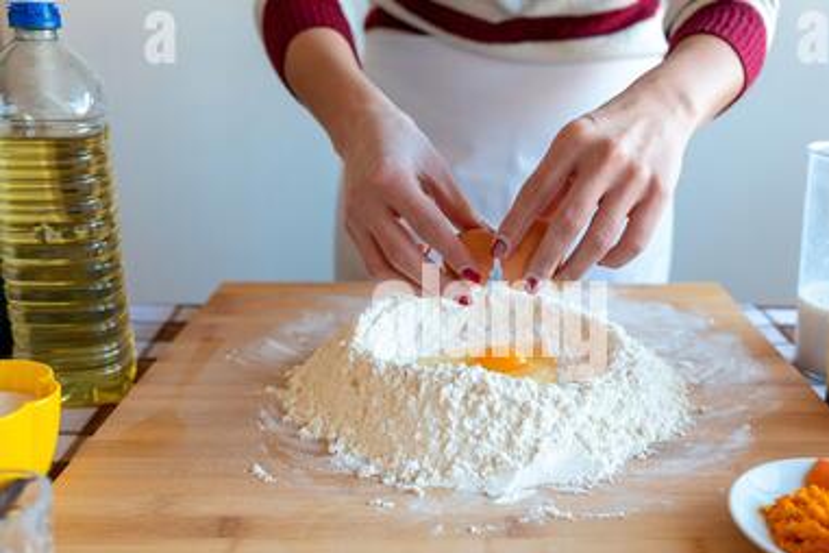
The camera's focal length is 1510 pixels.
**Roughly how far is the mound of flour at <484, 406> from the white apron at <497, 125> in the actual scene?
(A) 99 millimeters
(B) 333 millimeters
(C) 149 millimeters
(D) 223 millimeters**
B

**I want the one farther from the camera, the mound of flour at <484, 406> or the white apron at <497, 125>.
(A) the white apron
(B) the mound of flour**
A

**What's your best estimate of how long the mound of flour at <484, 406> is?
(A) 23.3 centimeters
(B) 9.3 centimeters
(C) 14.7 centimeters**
A

